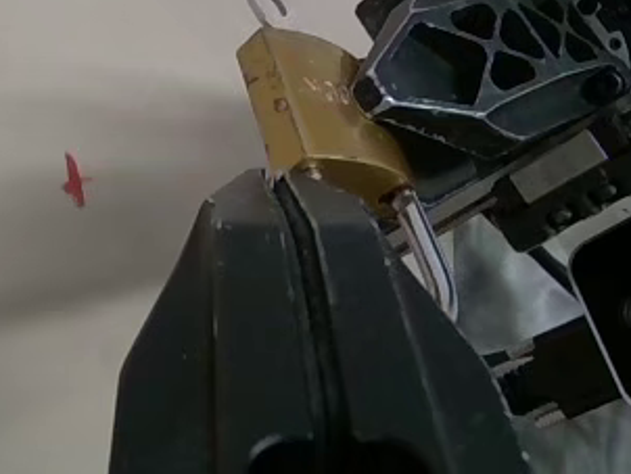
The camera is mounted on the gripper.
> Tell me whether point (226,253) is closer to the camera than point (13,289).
yes
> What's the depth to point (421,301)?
0.074 m
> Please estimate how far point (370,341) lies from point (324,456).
0.010 m
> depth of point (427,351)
0.070 m
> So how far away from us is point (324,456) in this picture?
0.064 m
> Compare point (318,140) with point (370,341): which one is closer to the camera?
point (370,341)
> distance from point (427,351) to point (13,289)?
0.128 m
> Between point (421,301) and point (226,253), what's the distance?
0.017 m
